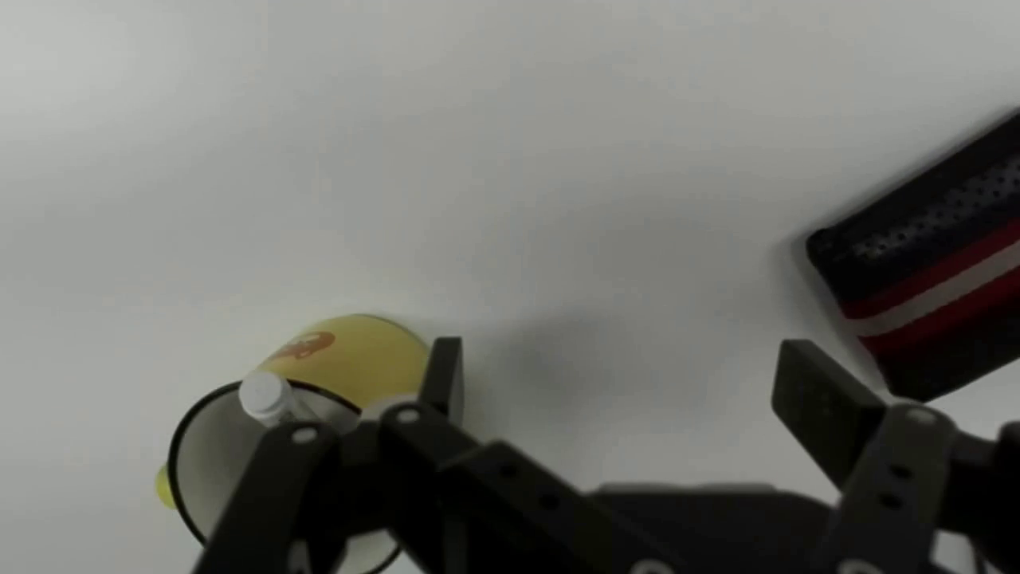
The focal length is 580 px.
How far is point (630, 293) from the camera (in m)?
0.277
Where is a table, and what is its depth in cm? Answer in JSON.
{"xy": [88, 72], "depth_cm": 26.7}
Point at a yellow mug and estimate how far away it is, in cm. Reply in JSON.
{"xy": [362, 355], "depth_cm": 24.7}
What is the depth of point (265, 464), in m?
0.100
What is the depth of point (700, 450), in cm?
30.0
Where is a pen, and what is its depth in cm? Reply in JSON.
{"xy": [264, 395], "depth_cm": 19.9}
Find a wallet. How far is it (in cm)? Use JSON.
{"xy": [928, 288], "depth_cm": 23.7}
